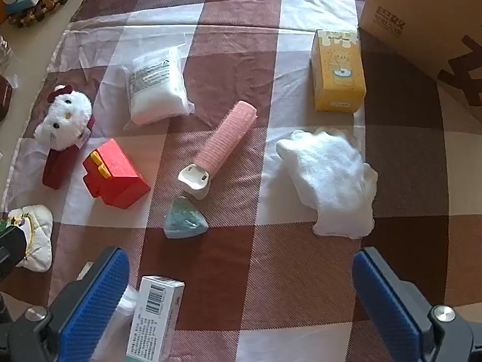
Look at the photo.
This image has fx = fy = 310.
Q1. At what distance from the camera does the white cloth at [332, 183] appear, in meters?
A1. 0.264 m

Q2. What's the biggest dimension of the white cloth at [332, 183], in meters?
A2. 0.109 m

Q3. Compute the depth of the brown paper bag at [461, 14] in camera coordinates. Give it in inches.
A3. 8.8 in

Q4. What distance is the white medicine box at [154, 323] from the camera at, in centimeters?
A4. 23.5 cm

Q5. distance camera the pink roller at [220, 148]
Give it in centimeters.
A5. 29.6 cm

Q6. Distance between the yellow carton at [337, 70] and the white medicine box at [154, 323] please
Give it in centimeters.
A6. 29.6 cm

